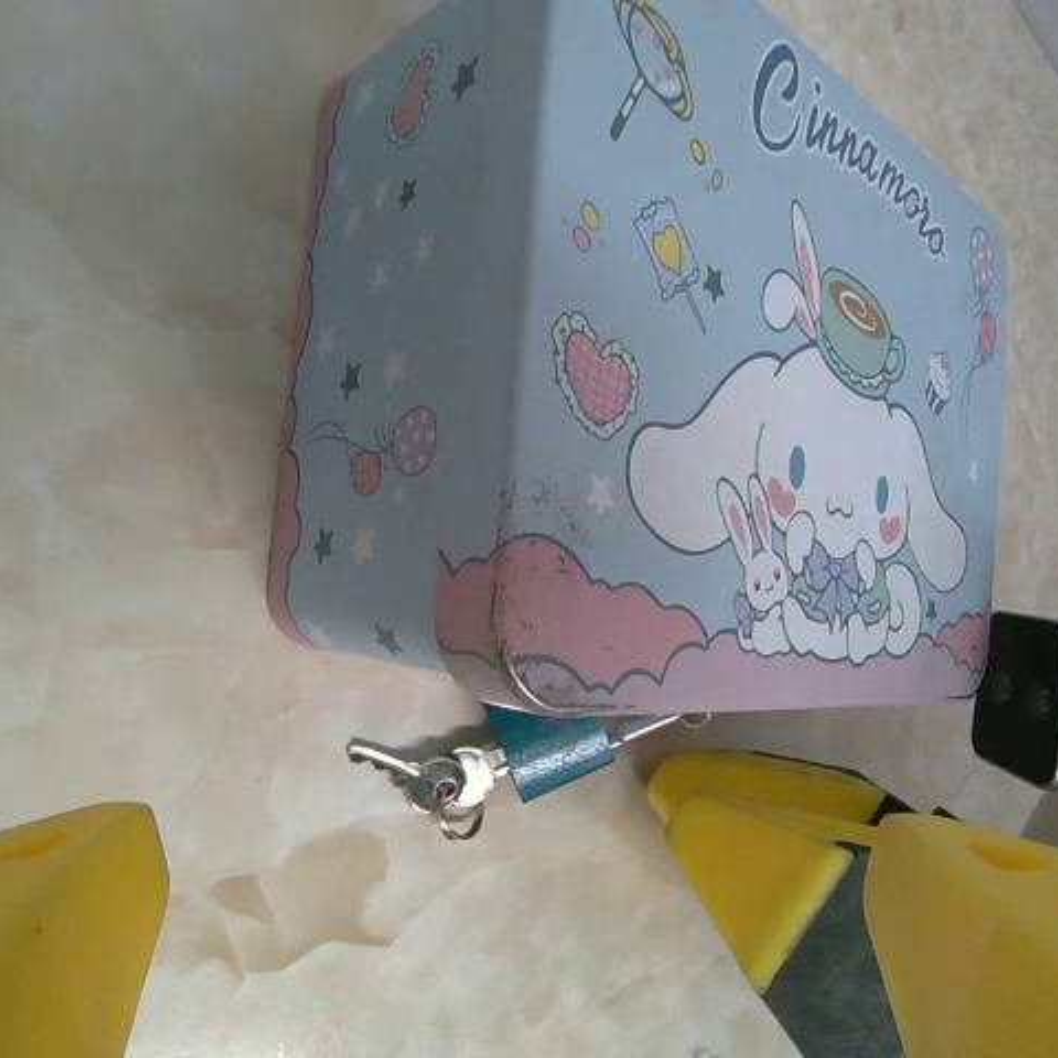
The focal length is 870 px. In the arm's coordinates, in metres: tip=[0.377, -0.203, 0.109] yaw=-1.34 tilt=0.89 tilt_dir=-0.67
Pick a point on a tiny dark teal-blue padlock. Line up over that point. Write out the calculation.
Tiny dark teal-blue padlock: at (554, 761)
Where the gripper would land: (172, 735)
Offset right in the image: about 0.085 m
Offset up in the image: about -0.014 m
Image right, in the arm's axes = (cos(yaw), sin(yaw)) = (cos(-1.34), sin(-1.34)) = (0.229, -0.973)
Image up, in the arm's axes = (-sin(yaw), cos(yaw)) = (0.973, 0.229)
Move = offset right * image right + offset up * image up = 0.085 * (0.229, -0.973) + (-0.014) * (0.973, 0.229) = (0.006, -0.086) m
Target = tip + move = (0.377, -0.203) + (0.006, -0.086) = (0.383, -0.289) m
Length of the move = sqrt(0.006^2 + (-0.086)^2) = 0.086 m
Lined up to begin with (within 0.02 m)? 0.086 >= 0.02, so no
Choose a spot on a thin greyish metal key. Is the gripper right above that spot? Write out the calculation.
Thin greyish metal key: at (384, 759)
Where the gripper would land: (172, 735)
Offset right in the image: about 0.047 m
Offset up in the image: about -0.011 m
Image right, in the arm's axes = (cos(yaw), sin(yaw)) = (cos(-1.34), sin(-1.34)) = (0.229, -0.973)
Image up, in the arm's axes = (-sin(yaw), cos(yaw)) = (0.973, 0.229)
Move = offset right * image right + offset up * image up = 0.047 * (0.229, -0.973) + (-0.011) * (0.973, 0.229) = (0.000, -0.048) m
Target = tip + move = (0.377, -0.203) + (0.000, -0.048) = (0.377, -0.251) m
Length of the move = sqrt(0.000^2 + (-0.048)^2) = 0.048 m
Lined up (within 0.02 m)? 0.048 >= 0.02, so no
